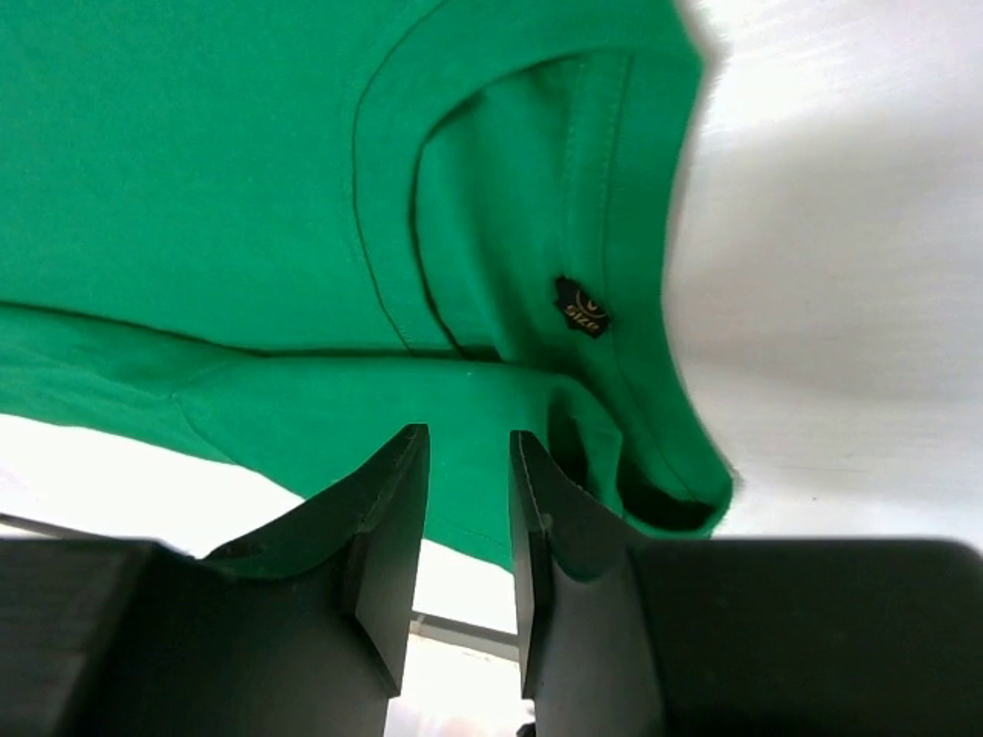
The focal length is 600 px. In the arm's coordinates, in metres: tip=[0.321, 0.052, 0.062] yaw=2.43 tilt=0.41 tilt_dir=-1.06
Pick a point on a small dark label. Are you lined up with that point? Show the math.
Small dark label: at (582, 304)
Spot straight below the gripper: (529, 338)
Offset right in the image ≈ 0.015 m
Offset up in the image ≈ 0.017 m
Image right, in the arm's axes = (cos(yaw), sin(yaw)) = (cos(2.43), sin(2.43)) = (-0.757, 0.653)
Image up, in the arm's axes = (-sin(yaw), cos(yaw)) = (-0.653, -0.757)
Move = offset right × image right + offset up × image up = 0.015 × (-0.757, 0.653) + 0.017 × (-0.653, -0.757) = (-0.022, -0.003) m
Target = tip + move = (0.321, 0.052) + (-0.022, -0.003) = (0.299, 0.049) m
Length of the move = √((-0.022)² + (-0.003)²) = 0.022 m
Lined up (within 0.02 m)? 0.022 ≥ 0.02, so no
